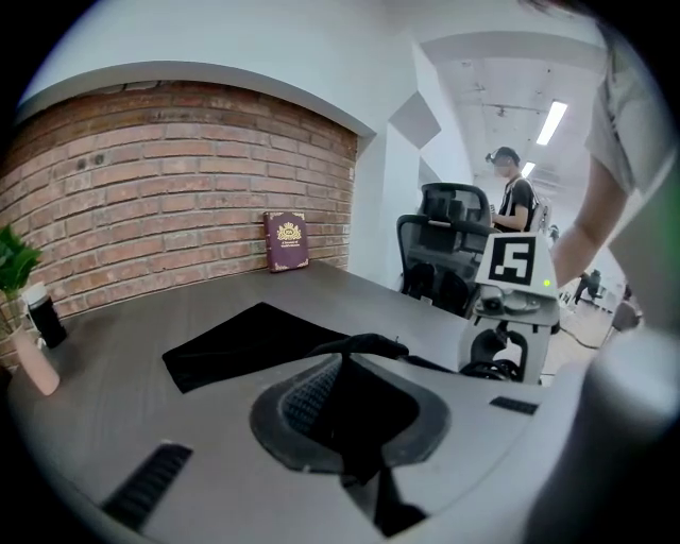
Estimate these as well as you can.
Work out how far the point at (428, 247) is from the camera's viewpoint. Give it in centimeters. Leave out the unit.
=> 70.2
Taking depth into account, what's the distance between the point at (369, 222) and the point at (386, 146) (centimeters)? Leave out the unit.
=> 39.9
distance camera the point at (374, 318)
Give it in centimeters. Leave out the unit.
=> 36.2
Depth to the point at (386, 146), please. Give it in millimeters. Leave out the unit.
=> 646
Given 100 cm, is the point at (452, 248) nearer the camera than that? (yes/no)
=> yes
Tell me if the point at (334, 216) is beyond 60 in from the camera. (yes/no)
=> no
